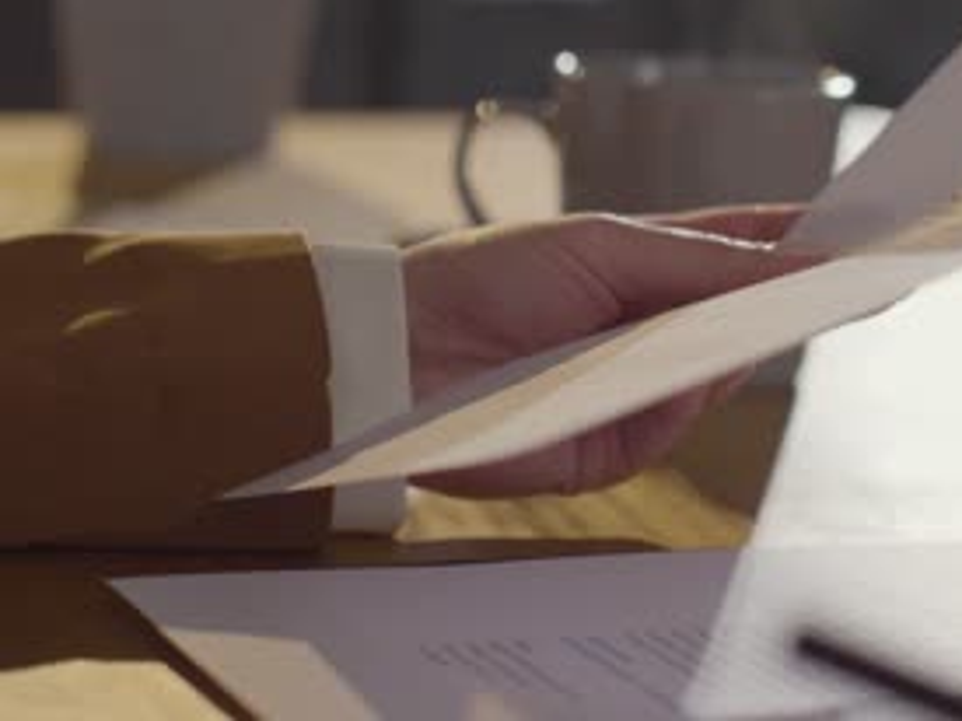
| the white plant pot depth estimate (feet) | 7 |
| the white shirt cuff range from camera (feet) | 4 |
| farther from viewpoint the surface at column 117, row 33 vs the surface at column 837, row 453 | surface at column 117, row 33 |
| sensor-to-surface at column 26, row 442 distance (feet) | 4 |
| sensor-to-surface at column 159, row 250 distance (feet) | 4 |
